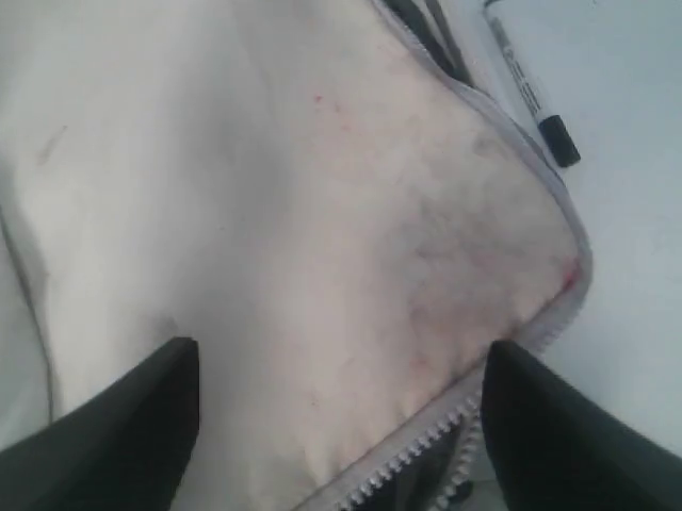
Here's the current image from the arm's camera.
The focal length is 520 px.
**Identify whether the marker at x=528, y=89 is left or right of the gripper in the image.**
right

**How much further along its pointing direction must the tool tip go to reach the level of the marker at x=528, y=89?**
roughly 24.5 centimetres

